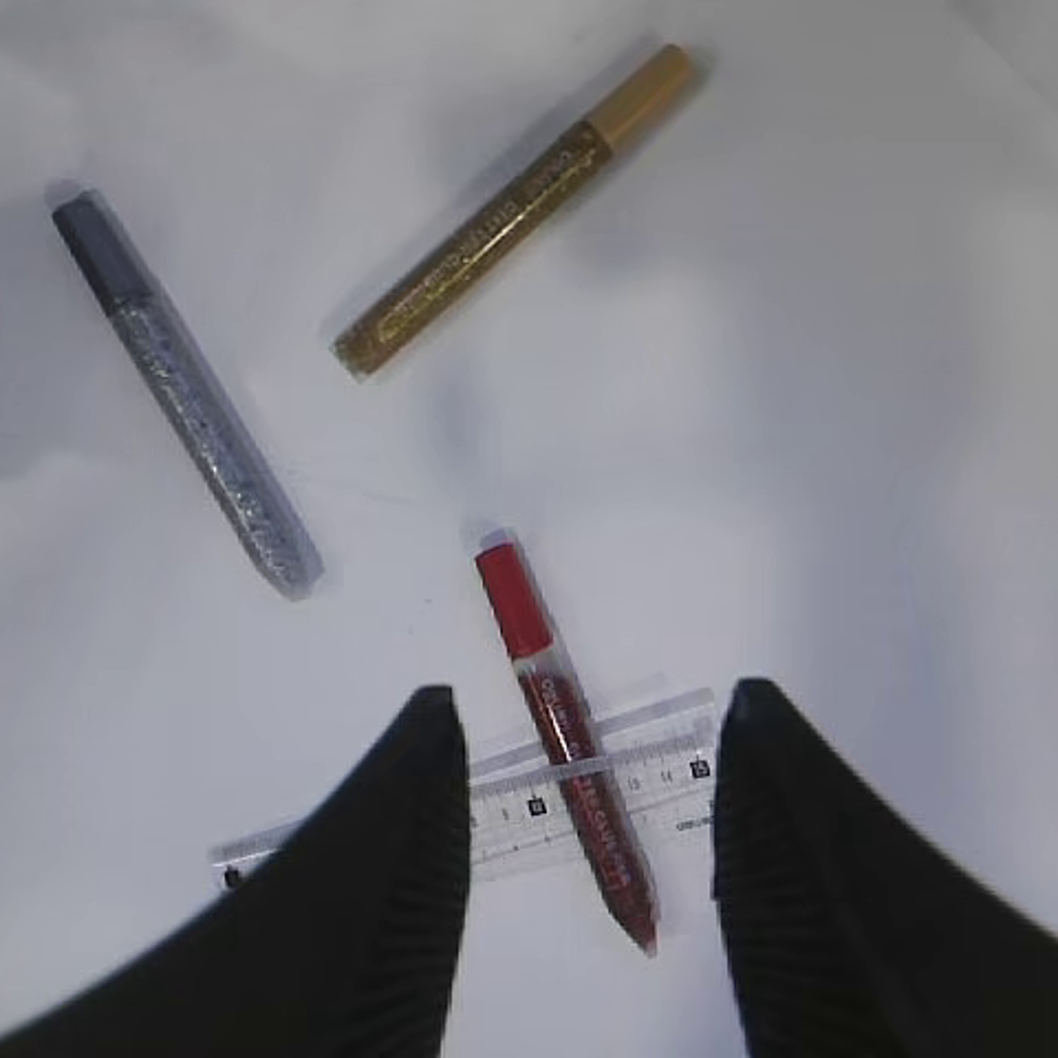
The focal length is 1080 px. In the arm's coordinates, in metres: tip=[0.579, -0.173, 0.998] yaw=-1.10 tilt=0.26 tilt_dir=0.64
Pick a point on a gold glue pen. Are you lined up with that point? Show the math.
Gold glue pen: pixel (646, 93)
Going straight down, the gripper lands at: (602, 454)
Error right in the picture ≈ 0.013 m
Error up in the picture ≈ 0.102 m
Picture right, in the arm's axes = (cos(yaw), sin(yaw)) = (cos(-1.10), sin(-1.10)) = (0.454, -0.891)
Picture up, in the arm's axes = (-sin(yaw), cos(yaw)) = (0.891, 0.454)
Move = error right * picture right + error up * picture up = 0.013 * (0.454, -0.891) + 0.102 * (0.891, 0.454) = (0.097, 0.035) m
Target = tip + move = (0.579, -0.173) + (0.097, 0.035) = (0.676, -0.138) m
Length of the move = sqrt(0.097^2 + 0.035^2) = 0.103 m
Lined up (within 0.02 m)? 0.103 >= 0.02, so no
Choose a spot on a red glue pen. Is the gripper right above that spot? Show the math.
Red glue pen: pixel (534, 649)
Going straight down, the gripper lands at: (602, 454)
Error right in the picture ≈ -0.019 m
Error up in the picture ≈ -0.055 m
Picture right, in the arm's axes = (cos(yaw), sin(yaw)) = (cos(-1.10), sin(-1.10)) = (0.454, -0.891)
Picture up, in the arm's axes = (-sin(yaw), cos(yaw)) = (0.891, 0.454)
Move = error right * picture right + error up * picture up = -0.019 * (0.454, -0.891) + (-0.055) * (0.891, 0.454) = (-0.058, -0.008) m
Target = tip + move = (0.579, -0.173) + (-0.058, -0.008) = (0.521, -0.181) m
Length of the move = sqrt((-0.058)^2 + (-0.008)^2) = 0.059 m
Lined up (within 0.02 m)? 0.059 >= 0.02, so no
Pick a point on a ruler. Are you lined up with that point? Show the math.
Ruler: pixel (662, 743)
Going straight down, the gripper lands at: (602, 454)
Error right in the picture ≈ 0.019 m
Error up in the picture ≈ -0.085 m
Picture right, in the arm's axes = (cos(yaw), sin(yaw)) = (cos(-1.10), sin(-1.10)) = (0.454, -0.891)
Picture up, in the arm's axes = (-sin(yaw), cos(yaw)) = (0.891, 0.454)
Move = error right * picture right + error up * picture up = 0.019 * (0.454, -0.891) + (-0.085) * (0.891, 0.454) = (-0.067, -0.056) m
Target = tip + move = (0.579, -0.173) + (-0.067, -0.056) = (0.512, -0.229) m
Length of the move = sqrt((-0.067)^2 + (-0.056)^2) = 0.087 m
Lined up (within 0.02 m)? 0.087 >= 0.02, so no
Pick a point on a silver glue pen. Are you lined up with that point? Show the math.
Silver glue pen: pixel (153, 331)
Going straight down, the gripper lands at: (602, 454)
Error right in the picture ≈ -0.129 m
Error up in the picture ≈ 0.037 m
Picture right, in the arm's axes = (cos(yaw), sin(yaw)) = (cos(-1.10), sin(-1.10)) = (0.454, -0.891)
Picture up, in the arm's axes = (-sin(yaw), cos(yaw)) = (0.891, 0.454)
Move = error right * picture right + error up * picture up = -0.129 * (0.454, -0.891) + 0.037 * (0.891, 0.454) = (-0.026, 0.132) m
Target = tip + move = (0.579, -0.173) + (-0.026, 0.132) = (0.553, -0.041) m
Length of the move = sqrt((-0.026)^2 + 0.132^2) = 0.135 m
Lined up (within 0.02 m)? 0.135 >= 0.02, so no
